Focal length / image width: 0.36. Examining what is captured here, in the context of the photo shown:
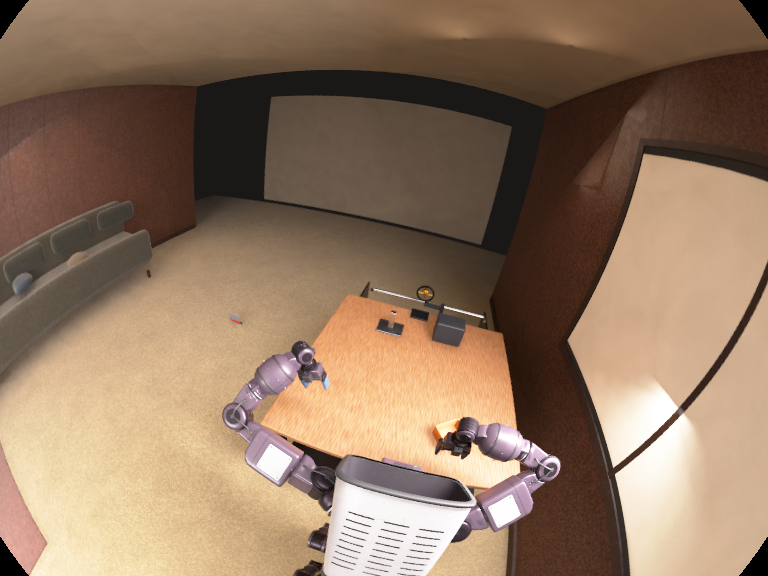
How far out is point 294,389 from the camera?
52.35 inches

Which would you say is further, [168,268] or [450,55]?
[168,268]

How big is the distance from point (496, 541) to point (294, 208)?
7.39 meters

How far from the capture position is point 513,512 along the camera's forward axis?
62.5 cm

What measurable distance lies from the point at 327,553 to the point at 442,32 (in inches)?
113.70

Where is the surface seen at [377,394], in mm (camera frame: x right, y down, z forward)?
(-35, 570, 1402)

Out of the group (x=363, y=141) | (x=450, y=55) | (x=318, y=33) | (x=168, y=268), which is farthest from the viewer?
(x=363, y=141)

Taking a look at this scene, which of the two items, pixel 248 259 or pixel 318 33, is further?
pixel 248 259

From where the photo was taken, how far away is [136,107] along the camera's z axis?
2437 mm

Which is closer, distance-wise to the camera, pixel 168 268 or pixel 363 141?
pixel 168 268

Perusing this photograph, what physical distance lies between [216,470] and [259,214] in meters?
5.82

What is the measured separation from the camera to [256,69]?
2882mm

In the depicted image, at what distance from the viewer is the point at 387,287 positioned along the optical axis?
3963mm

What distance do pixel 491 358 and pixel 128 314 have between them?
3.99m

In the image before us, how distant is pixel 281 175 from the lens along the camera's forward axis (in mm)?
6817

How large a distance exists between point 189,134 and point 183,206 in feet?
4.82

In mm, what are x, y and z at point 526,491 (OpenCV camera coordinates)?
(472, 674, 651)

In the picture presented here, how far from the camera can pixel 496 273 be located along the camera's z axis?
5107mm

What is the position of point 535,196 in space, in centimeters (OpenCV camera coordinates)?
(187.5, -113.3, 293.1)

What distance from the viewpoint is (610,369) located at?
1.04 m

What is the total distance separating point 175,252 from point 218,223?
1.58 m

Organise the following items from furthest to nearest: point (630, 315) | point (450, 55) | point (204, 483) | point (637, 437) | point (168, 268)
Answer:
1. point (168, 268)
2. point (450, 55)
3. point (204, 483)
4. point (630, 315)
5. point (637, 437)

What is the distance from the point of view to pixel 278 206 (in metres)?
6.73
